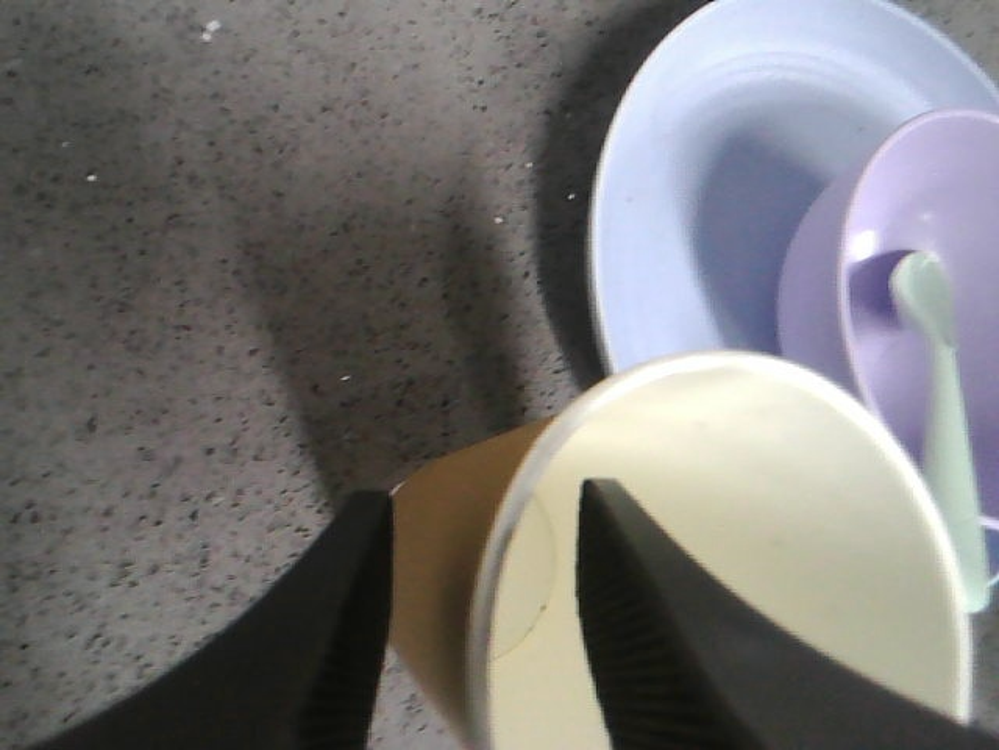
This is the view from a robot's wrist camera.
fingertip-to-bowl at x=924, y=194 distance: 9.8in
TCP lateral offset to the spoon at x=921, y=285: 6.5in to the right
